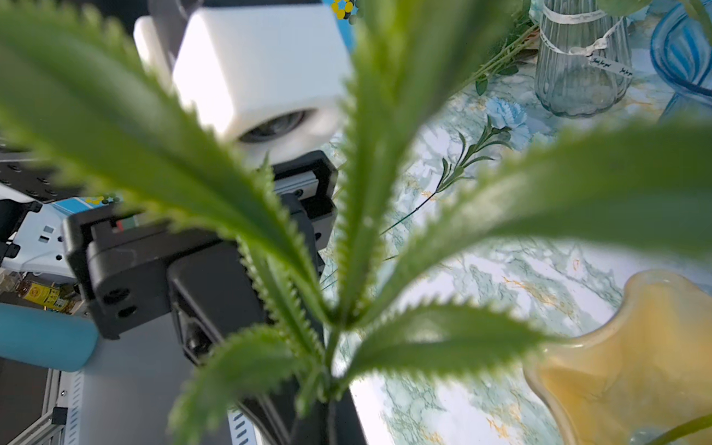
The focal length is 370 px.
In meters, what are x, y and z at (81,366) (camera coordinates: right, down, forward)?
(-0.564, 0.274, 0.716)

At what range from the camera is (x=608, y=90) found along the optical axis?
0.47 meters

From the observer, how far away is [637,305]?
0.692ft

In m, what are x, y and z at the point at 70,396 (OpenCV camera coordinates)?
(-0.567, 0.320, 0.692)

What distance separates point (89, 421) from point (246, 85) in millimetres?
821

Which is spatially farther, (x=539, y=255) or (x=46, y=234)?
(x=539, y=255)

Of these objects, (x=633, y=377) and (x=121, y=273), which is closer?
(x=121, y=273)

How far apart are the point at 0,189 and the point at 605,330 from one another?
357mm

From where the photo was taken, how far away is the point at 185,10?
0.07 meters

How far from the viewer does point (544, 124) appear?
0.51 metres

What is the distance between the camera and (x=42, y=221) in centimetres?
36.6

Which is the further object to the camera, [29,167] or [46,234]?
[46,234]

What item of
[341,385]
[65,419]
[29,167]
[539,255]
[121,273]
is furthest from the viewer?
[65,419]

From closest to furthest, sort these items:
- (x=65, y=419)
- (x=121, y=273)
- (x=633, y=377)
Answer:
(x=121, y=273) < (x=633, y=377) < (x=65, y=419)

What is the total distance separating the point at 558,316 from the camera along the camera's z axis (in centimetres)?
42.3

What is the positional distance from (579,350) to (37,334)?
2.820 feet

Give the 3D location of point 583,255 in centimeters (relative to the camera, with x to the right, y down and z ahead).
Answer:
(24.5, 3.1, 43.6)

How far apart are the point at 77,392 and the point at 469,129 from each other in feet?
2.79

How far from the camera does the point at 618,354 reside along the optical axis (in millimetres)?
222

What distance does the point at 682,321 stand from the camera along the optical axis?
0.690 feet

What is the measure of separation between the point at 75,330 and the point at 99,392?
0.14 metres

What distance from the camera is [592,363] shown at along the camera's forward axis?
223 millimetres

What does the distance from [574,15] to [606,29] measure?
0.04m
